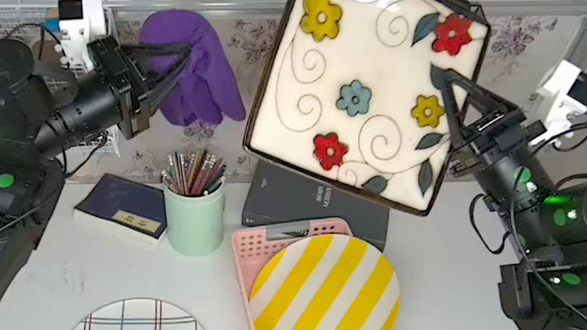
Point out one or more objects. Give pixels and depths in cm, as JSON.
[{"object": "round yellow striped plate", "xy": [316, 304], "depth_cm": 98.7}, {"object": "coloured pencils bundle", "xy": [187, 175], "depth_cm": 105.7}, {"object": "pink perforated plastic basket", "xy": [252, 244], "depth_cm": 105.9}]
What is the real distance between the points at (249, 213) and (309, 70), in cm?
57.9
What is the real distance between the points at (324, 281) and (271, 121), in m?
0.50
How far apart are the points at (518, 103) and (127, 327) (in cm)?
85.4
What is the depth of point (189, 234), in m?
1.09
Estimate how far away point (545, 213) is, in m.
0.54
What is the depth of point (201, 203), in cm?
100.0
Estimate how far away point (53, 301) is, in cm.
107.5
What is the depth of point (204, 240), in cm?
109.2
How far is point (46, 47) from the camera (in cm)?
61.2
